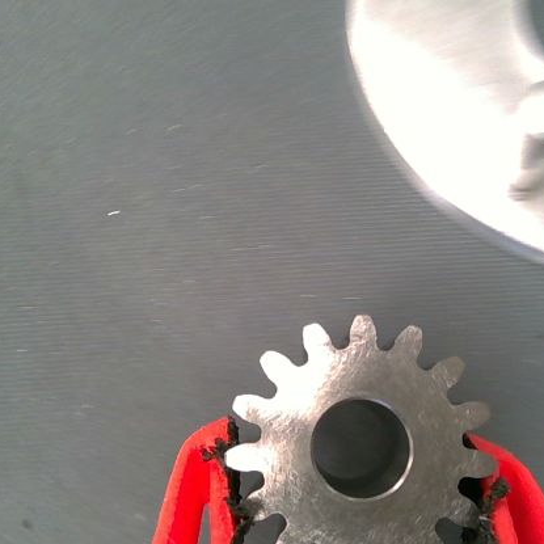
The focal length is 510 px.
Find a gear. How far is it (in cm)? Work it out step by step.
Pixel: (351, 527)
Edges: (251, 512), (450, 403)
Apparent size = √((450 - 251)² + (512 - 403)²) = 227 px
True size ≈ 3.5 cm
Depth = focal length · true size / apparent size = 510 · 3.5 / 227 = 7.9 cm
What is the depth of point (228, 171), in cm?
12.5
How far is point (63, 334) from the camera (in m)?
0.116
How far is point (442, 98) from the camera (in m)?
0.122
